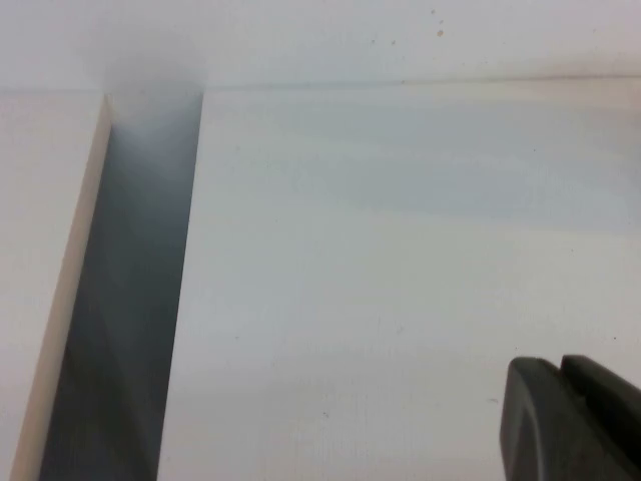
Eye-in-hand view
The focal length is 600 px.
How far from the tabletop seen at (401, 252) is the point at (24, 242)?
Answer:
about 22.9 cm
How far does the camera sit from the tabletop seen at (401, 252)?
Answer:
about 36.5 cm
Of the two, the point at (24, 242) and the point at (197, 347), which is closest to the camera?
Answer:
the point at (197, 347)
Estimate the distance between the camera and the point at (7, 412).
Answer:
about 27.6 cm
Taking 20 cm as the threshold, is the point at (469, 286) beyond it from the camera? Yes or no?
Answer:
yes
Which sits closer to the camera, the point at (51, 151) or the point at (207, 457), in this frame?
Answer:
the point at (207, 457)
